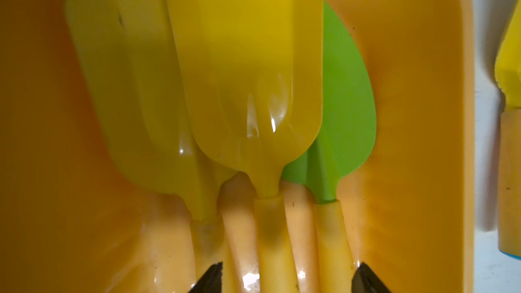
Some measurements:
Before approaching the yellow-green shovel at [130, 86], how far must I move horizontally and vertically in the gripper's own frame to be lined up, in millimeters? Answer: Go 69 mm to the left and 72 mm up.
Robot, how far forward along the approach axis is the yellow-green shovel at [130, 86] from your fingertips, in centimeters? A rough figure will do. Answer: Approximately 3 cm.
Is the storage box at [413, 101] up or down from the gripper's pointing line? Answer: For pointing at the storage box at [413, 101], the required vertical shift in the end effector's frame is up.
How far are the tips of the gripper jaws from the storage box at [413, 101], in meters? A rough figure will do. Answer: 0.10 m in a straight line.
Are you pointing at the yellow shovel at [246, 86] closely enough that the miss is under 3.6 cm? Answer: no
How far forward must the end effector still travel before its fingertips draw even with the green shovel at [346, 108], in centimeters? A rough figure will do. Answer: Approximately 5 cm.
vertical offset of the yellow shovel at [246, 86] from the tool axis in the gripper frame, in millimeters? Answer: The up/down offset of the yellow shovel at [246, 86] from the tool axis, in the gripper's frame, is 71 mm up.
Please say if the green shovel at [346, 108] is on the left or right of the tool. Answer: For the green shovel at [346, 108], it's right.
